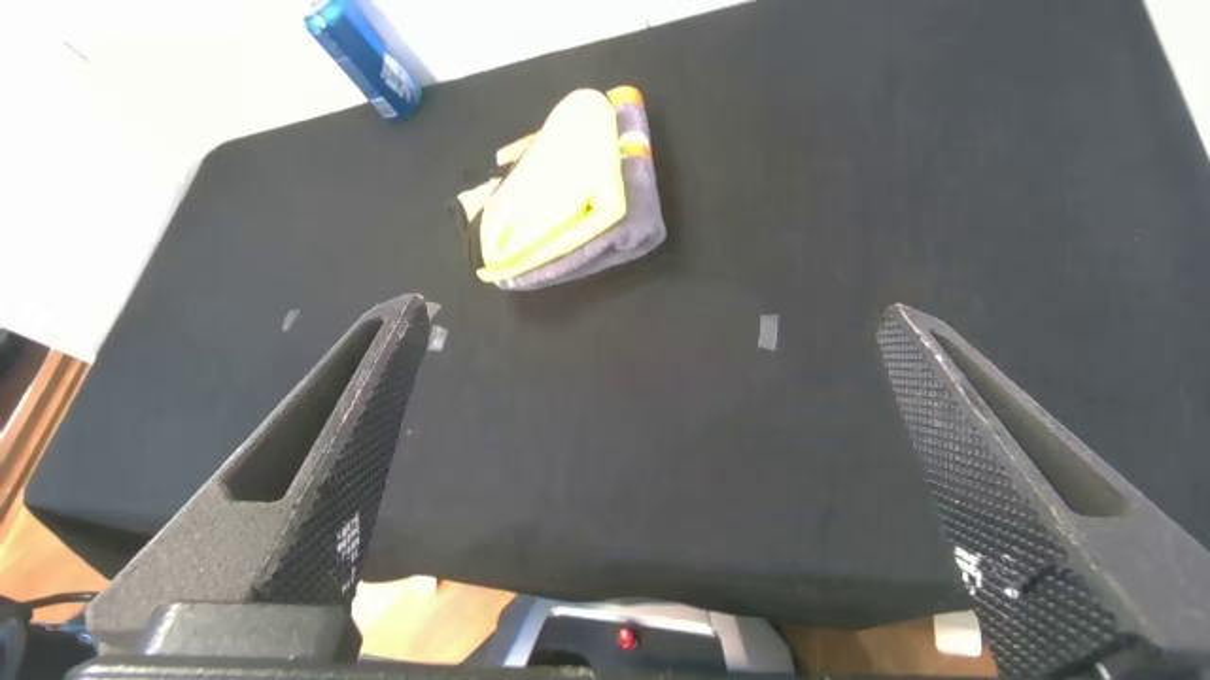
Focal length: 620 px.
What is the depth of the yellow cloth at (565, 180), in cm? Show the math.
Real span ≈ 15.1 cm
Edges: (481, 250), (617, 138)
Apparent span = √((617 - 481)² + (250 - 138)²) = 176 px
Depth = focal length · real span / apparent span = 620 · 15.1 / 176 = 53.2 cm
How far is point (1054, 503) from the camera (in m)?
0.08
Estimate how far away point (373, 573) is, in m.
0.54
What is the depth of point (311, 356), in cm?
67.5
